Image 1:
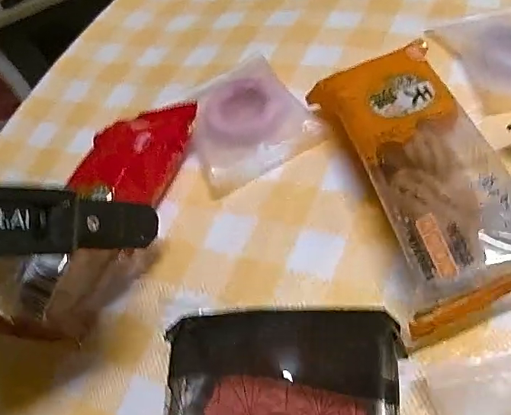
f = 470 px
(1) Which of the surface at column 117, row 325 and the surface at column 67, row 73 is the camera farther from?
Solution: Farther: the surface at column 67, row 73
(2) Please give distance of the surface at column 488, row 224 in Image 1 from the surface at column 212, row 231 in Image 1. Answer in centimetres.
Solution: About 10.9 cm apart.
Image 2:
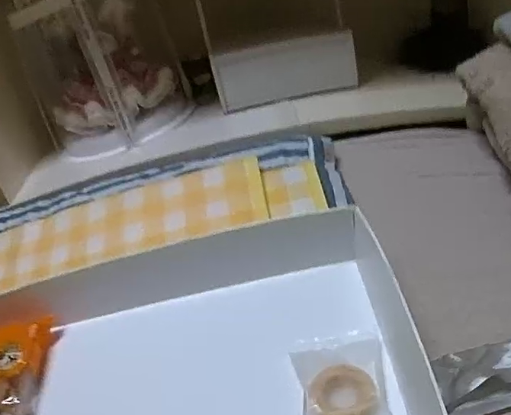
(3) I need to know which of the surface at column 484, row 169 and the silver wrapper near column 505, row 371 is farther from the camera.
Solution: The surface at column 484, row 169 is more distant.
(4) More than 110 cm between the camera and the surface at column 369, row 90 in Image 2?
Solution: No
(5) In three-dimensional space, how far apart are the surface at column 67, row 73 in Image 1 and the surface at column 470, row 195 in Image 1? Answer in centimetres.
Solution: Estimated: 28.1 cm.
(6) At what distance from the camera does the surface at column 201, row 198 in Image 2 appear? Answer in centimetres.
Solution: Estimated at 41.6 cm.
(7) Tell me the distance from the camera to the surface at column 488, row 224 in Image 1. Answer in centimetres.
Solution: Looks like 13.3 cm.
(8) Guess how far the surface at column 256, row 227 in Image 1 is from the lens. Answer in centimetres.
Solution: I'd estimate 19.0 cm.
